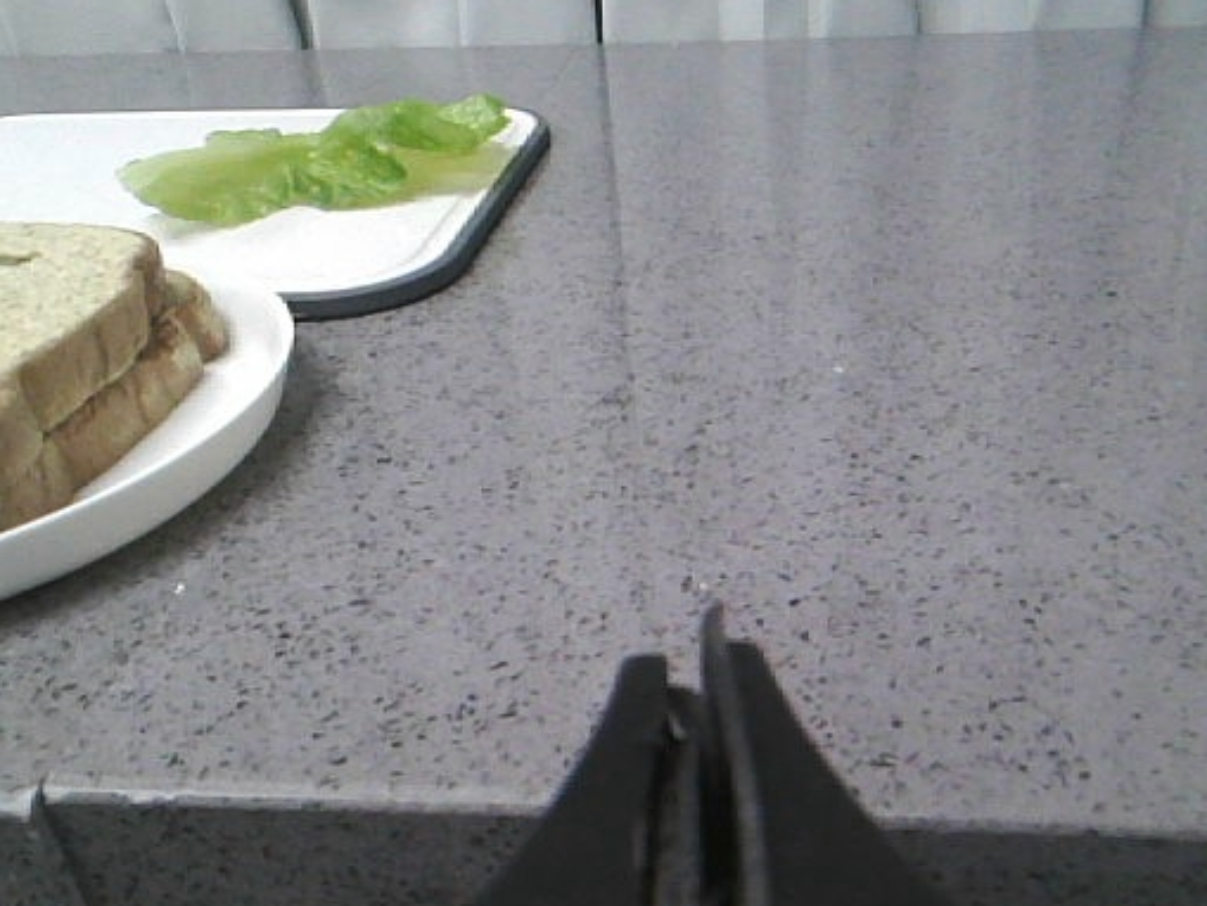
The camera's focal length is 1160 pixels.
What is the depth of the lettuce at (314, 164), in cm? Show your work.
Physical span ~ 13.6 cm
Opposite edges: (135, 195), (493, 135)
Apparent span = sqrt((493 - 135)**2 + (195 - 135)**2) = 363 px
Depth = focal length * physical span / apparent span = 1160 * 13.6 / 363 = 43.5 cm
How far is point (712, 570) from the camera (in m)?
0.254
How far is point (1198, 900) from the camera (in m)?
0.193
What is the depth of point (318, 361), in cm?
35.6
